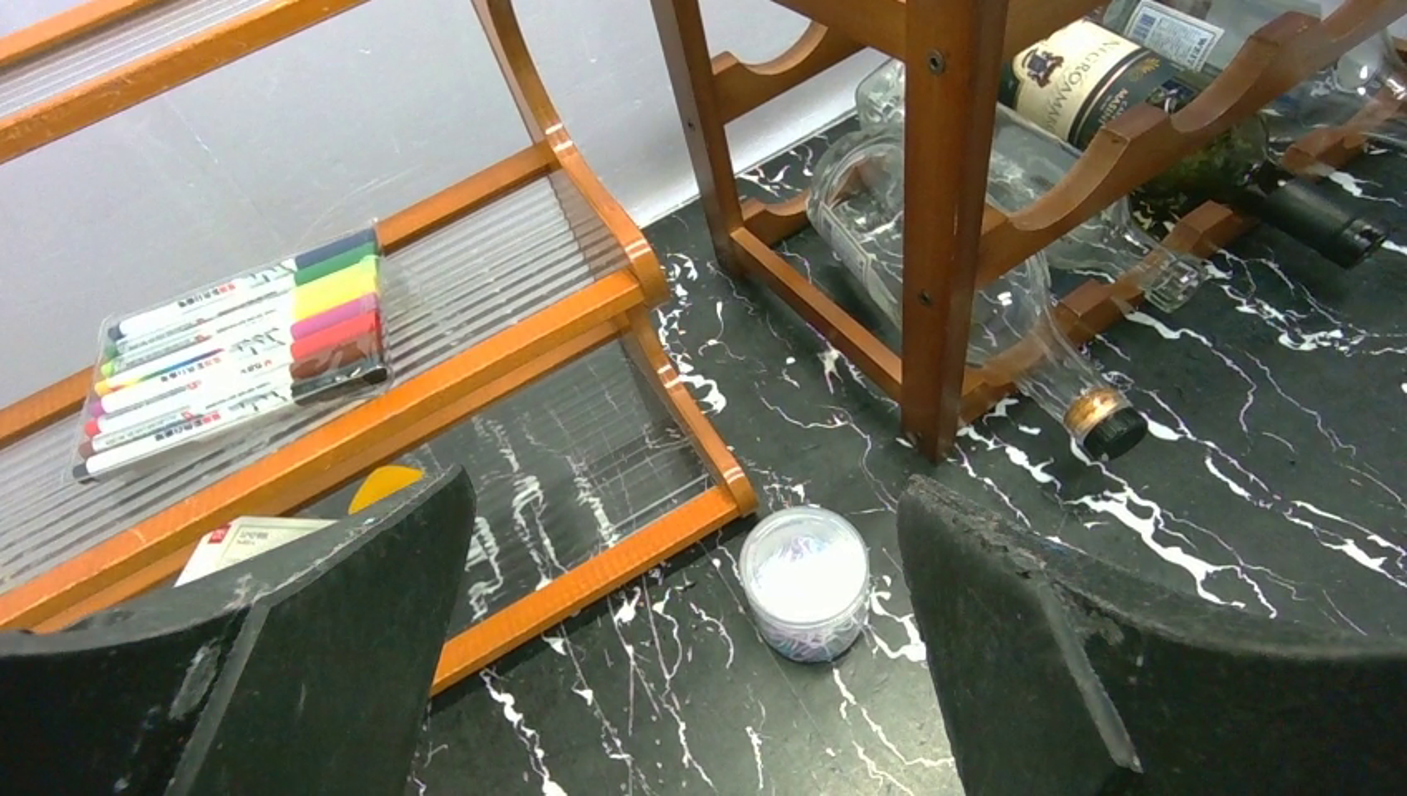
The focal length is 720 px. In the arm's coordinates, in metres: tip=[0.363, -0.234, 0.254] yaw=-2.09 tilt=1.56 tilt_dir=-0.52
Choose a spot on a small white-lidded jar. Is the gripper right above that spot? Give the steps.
Small white-lidded jar: at (805, 581)
Going straight down, the gripper lands at: (787, 759)
Error right in the picture ≈ 0.018 m
Error up in the picture ≈ 0.062 m
Picture right, in the arm's axes = (cos(yaw), sin(yaw)) = (cos(-2.09), sin(-2.09)) = (-0.496, -0.868)
Picture up, in the arm's axes = (-sin(yaw), cos(yaw)) = (0.868, -0.496)
Move = error right · picture right + error up · picture up = 0.018 · (-0.496, -0.868) + 0.062 · (0.868, -0.496) = (0.045, -0.046) m
New position = tip + move = (0.363, -0.234) + (0.045, -0.046) = (0.408, -0.280) m
Distance to move = √(0.045² + (-0.046)²) = 0.064 m
Lined up (within 0.02 m)? 0.064 ≥ 0.02, so no
